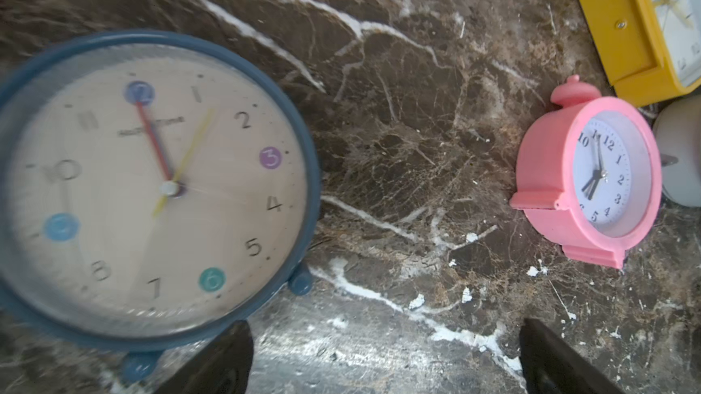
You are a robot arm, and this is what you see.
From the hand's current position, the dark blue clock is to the left.
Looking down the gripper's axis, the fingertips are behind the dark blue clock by 41 millimeters.
